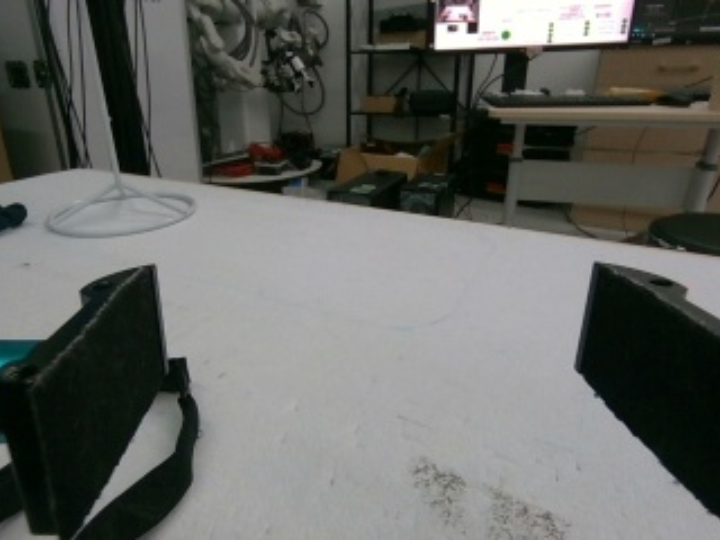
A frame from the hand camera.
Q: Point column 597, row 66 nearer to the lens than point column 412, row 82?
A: yes
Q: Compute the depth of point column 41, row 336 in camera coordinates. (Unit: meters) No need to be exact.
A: 0.25
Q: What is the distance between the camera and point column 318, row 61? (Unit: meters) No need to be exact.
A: 3.14
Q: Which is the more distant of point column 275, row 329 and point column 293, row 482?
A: point column 275, row 329
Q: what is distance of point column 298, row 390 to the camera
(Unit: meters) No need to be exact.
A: 0.22
